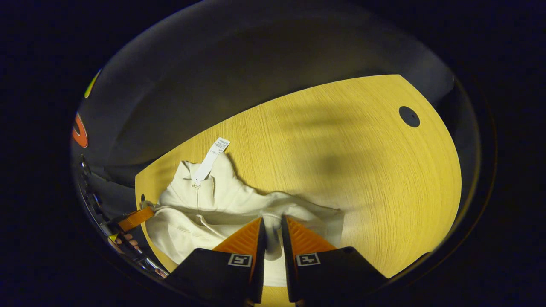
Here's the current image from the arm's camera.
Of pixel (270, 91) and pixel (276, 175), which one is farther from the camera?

Pixel (270, 91)

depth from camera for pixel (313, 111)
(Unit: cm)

24.4cm

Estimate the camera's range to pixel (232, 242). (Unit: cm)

8.5cm

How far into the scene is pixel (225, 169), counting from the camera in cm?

22.6cm

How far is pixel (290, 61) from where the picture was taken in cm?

19.5cm

